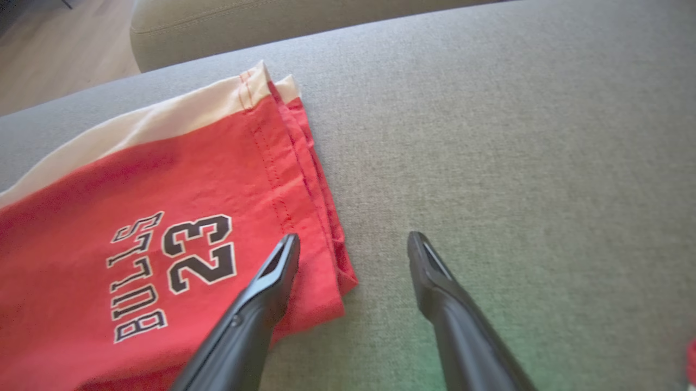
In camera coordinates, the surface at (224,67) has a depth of 214 millimetres.
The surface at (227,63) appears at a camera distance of 216 millimetres.
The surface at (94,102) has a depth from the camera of 249 millimetres.
